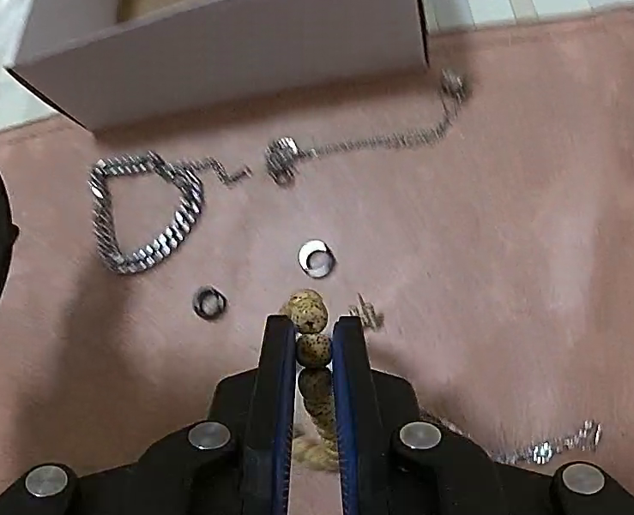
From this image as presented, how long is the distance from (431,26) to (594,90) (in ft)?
0.274

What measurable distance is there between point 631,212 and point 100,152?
0.257 m

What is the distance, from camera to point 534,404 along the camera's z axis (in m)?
0.182

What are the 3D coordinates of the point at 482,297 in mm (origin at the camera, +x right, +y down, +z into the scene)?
(63, 16, 197)

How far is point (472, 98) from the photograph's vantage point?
21.8 centimetres

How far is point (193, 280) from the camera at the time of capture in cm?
22.9

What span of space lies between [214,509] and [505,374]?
0.147 meters

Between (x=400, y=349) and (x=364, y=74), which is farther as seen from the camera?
(x=364, y=74)

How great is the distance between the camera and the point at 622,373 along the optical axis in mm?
175

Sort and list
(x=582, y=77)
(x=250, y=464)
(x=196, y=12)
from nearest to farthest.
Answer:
(x=250, y=464)
(x=196, y=12)
(x=582, y=77)

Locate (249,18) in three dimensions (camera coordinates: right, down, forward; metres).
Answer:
(-0.027, -0.094, 0.192)

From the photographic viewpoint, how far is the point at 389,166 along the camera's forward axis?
0.219 m

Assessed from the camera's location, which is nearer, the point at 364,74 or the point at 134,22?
the point at 134,22

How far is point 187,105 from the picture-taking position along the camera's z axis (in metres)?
0.249

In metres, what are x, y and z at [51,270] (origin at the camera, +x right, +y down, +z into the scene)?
(-0.138, 0.010, 0.251)

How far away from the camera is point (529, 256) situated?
19.6 centimetres

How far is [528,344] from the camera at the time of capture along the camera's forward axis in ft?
0.616

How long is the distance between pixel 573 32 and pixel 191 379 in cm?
23.5

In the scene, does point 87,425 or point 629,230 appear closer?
point 629,230

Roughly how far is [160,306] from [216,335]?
0.103ft

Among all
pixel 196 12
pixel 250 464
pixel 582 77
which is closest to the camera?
pixel 250 464

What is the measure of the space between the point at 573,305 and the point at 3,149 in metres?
0.319

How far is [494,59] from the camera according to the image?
0.219m
